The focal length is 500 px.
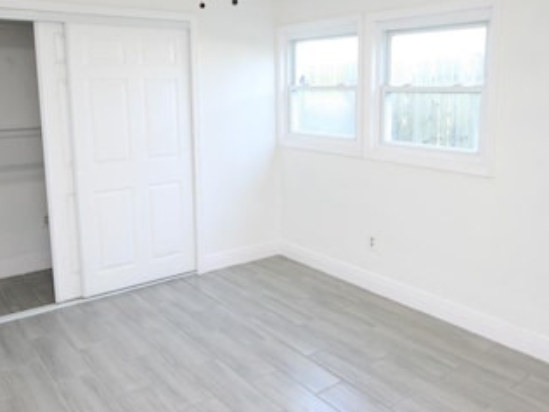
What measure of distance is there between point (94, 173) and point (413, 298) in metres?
2.57

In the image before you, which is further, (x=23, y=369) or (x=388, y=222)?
(x=388, y=222)

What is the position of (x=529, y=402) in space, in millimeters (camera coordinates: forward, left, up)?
(2729, -1303, -992)

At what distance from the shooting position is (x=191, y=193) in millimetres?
4345

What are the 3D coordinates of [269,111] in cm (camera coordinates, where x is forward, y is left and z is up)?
(464, 5, 90)

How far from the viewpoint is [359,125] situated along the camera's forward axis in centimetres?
393

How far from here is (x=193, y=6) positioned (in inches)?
155

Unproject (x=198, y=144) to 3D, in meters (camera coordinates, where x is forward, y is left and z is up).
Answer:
(4.23, 0.66, 0.54)

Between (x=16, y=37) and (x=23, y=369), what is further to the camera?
(x=16, y=37)

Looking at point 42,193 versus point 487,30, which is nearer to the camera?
point 487,30

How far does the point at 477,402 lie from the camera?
2.73 meters

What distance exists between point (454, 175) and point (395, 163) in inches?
19.2

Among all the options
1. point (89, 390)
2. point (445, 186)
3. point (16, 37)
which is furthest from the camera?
point (16, 37)

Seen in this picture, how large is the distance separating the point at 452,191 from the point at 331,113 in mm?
1342

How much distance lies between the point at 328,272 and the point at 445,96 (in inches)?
72.5

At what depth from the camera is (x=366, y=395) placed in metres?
2.79

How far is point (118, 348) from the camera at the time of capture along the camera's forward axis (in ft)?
10.7

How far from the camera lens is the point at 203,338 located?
11.1 ft

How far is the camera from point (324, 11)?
4009mm

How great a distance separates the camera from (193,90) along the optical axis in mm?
4109

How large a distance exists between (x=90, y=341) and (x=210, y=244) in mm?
1429

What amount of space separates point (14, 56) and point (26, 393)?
9.36 feet

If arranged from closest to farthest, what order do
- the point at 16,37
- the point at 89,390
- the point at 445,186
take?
the point at 89,390 < the point at 445,186 < the point at 16,37
